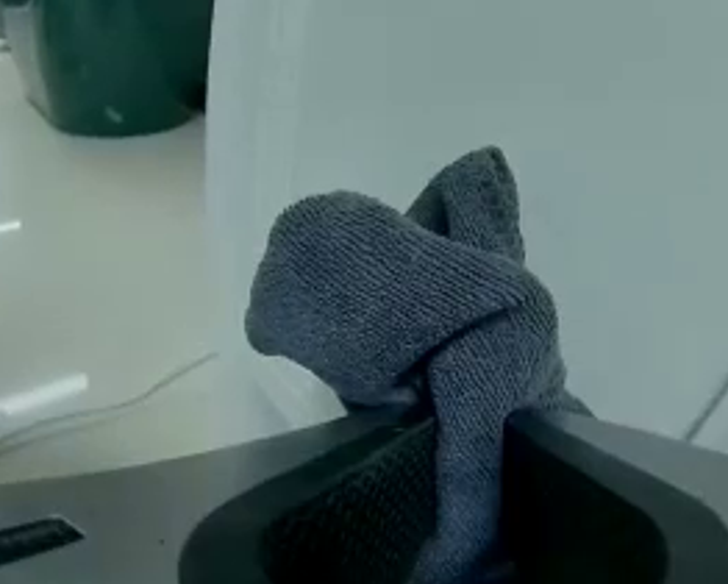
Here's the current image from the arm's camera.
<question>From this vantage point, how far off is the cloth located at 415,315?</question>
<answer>9.7 cm</answer>
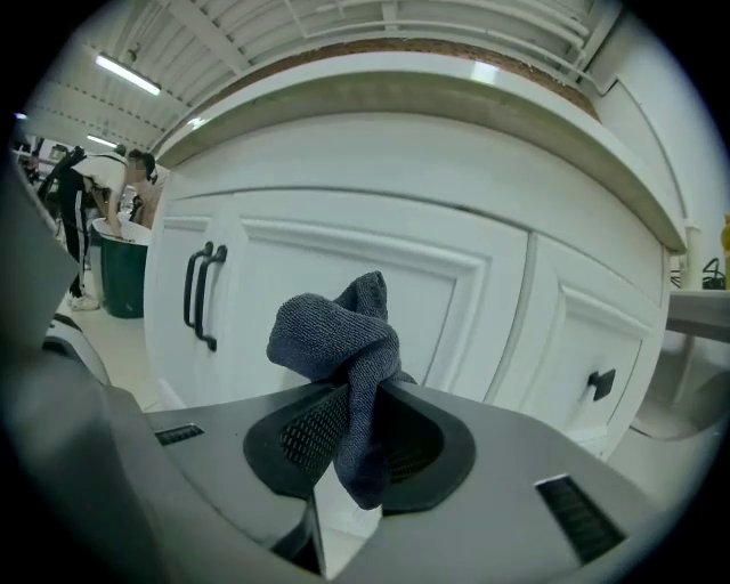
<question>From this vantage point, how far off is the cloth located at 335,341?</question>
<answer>8.9 cm</answer>
